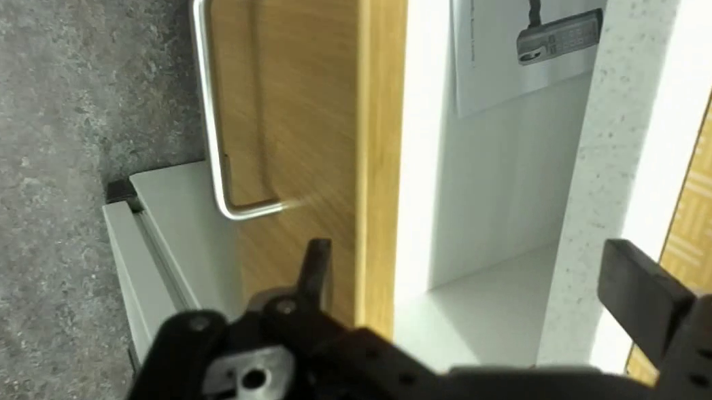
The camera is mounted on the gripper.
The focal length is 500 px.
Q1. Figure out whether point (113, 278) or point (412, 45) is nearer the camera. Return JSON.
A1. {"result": "point (412, 45)"}

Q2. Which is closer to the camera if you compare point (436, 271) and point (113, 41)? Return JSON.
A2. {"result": "point (436, 271)"}

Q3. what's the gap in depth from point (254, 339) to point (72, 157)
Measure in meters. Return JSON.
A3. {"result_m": 0.785}

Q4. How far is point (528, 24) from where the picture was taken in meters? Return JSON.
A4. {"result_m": 0.343}

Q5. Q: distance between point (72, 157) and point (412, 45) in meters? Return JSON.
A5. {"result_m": 0.803}

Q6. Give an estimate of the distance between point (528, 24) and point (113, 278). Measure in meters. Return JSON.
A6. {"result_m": 0.947}

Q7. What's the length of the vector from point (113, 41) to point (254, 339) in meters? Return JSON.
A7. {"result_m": 0.904}

